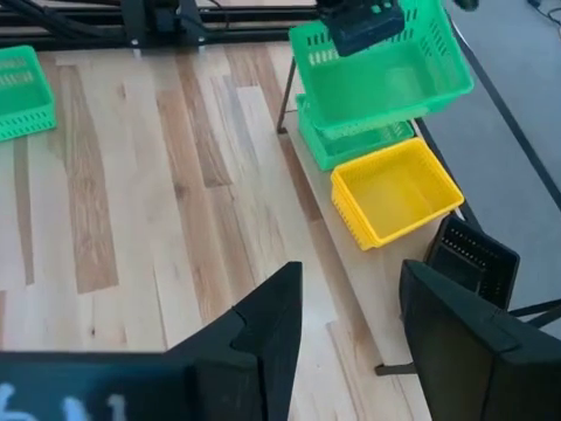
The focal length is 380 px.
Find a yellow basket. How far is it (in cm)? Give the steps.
Pixel: (395, 191)
Endpoints: (341, 215), (441, 165)
Apparent size = √((441 - 341)² + (215 - 165)²) = 112 px
Real size ≈ 16.1 cm
Depth = focal length · real size / apparent size = 380 · 16.1 / 112 = 54.6 cm
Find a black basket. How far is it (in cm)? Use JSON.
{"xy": [465, 256], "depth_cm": 53.8}
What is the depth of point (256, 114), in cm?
63.8
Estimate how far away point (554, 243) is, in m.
1.820
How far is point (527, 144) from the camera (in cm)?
209.2
